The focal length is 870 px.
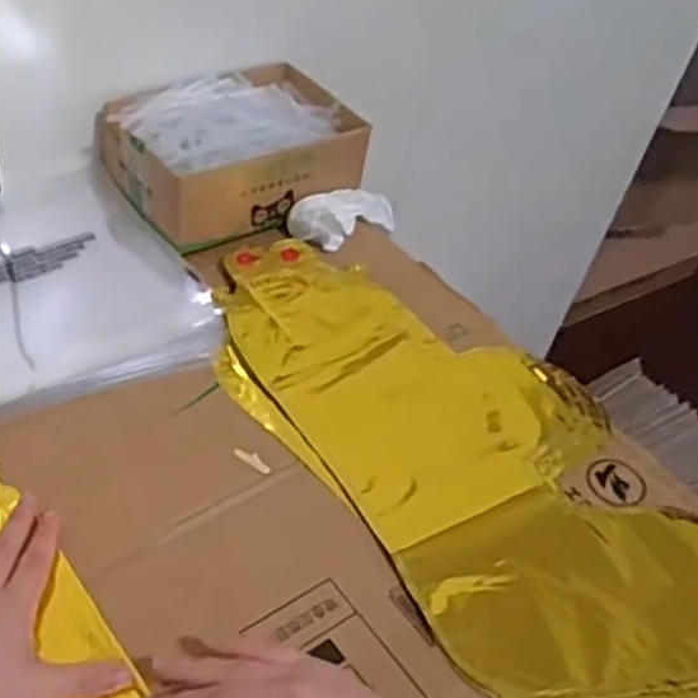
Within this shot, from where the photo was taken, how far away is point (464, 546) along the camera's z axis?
1.768ft

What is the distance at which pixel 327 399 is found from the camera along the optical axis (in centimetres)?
60.5

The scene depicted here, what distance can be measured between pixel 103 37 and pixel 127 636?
18.90 inches

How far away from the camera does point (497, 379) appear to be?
2.133 ft

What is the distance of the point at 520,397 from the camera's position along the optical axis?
64.3 cm

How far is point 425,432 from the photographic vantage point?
59.8 cm

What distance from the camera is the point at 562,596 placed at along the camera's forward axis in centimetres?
53.0

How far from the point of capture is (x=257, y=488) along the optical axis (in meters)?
0.547

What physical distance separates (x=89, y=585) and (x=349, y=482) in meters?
0.176

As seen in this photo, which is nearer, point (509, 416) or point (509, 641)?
point (509, 641)

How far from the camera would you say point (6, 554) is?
0.468 m

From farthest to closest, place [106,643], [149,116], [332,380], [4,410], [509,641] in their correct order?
[149,116], [332,380], [4,410], [509,641], [106,643]

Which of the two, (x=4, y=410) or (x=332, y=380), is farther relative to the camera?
(x=332, y=380)

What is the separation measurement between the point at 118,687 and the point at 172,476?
5.75 inches

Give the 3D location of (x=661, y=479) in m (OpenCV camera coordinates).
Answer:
(0.205, 0.090, 0.612)

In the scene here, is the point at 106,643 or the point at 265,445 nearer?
the point at 106,643

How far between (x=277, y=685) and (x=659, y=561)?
0.902 ft

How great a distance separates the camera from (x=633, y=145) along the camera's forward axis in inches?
55.22

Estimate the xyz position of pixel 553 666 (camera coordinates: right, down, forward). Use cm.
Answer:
(11.4, 18.0, 49.9)

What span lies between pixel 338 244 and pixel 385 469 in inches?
9.08

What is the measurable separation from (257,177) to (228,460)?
0.249 metres

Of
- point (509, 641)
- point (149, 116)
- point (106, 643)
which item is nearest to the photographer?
point (106, 643)

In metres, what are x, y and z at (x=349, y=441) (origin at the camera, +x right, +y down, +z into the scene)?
(-0.001, 0.063, 0.582)
